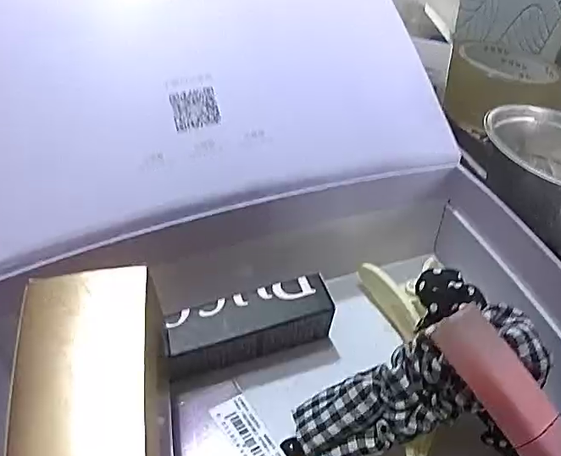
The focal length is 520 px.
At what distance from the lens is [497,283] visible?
21.3 centimetres

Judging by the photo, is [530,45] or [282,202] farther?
[530,45]

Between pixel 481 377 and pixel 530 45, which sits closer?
pixel 481 377

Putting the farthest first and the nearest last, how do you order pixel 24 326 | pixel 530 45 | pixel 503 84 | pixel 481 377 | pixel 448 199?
pixel 530 45 > pixel 503 84 > pixel 448 199 > pixel 24 326 > pixel 481 377

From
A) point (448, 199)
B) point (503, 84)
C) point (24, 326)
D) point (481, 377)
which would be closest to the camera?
point (481, 377)

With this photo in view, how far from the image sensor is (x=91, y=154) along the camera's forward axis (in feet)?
0.65

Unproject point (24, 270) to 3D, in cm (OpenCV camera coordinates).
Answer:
(-9.8, 1.1, 18.3)

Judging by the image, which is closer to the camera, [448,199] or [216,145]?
[216,145]

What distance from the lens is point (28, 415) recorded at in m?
0.13

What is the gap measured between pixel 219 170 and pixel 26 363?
103mm

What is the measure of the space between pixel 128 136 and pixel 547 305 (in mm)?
180

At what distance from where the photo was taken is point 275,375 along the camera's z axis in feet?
0.67

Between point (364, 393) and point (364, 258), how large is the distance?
9.4cm

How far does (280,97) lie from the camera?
22.1 centimetres

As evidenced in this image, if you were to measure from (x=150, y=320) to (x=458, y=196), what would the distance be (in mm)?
149

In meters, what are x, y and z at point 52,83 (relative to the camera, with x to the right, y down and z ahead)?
(-0.098, -0.068, 0.207)

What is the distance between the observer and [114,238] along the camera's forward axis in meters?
0.19

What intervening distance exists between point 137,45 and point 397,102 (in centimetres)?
11.9

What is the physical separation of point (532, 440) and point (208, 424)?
0.356 feet

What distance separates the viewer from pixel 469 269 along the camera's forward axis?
0.23 m

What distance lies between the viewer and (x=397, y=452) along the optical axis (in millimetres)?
173

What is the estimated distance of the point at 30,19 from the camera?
217 mm

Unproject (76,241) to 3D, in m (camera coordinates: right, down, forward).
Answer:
(-0.078, 0.002, 0.189)
